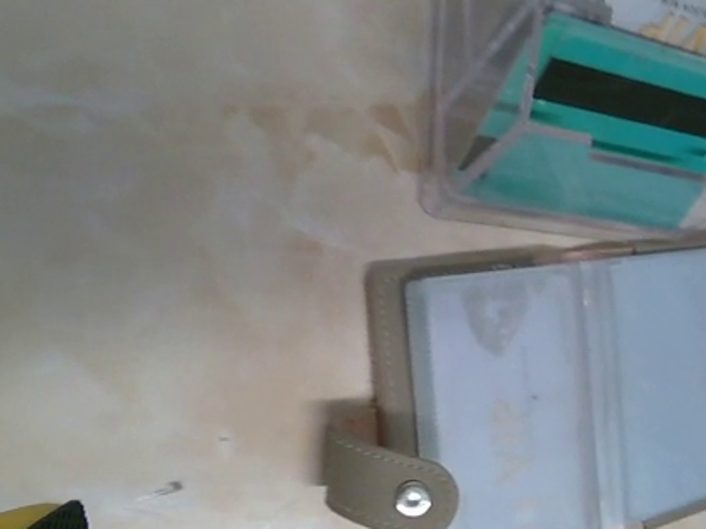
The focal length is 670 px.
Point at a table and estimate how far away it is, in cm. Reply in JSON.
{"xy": [123, 143], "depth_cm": 16.7}
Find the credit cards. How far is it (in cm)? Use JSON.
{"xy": [649, 100], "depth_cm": 19.1}
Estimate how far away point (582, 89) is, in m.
0.181
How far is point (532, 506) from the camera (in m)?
0.213
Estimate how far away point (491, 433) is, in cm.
20.6
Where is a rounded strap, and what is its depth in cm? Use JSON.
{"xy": [386, 482], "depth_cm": 17.8}
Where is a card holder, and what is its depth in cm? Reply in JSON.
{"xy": [564, 406], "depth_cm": 21.8}
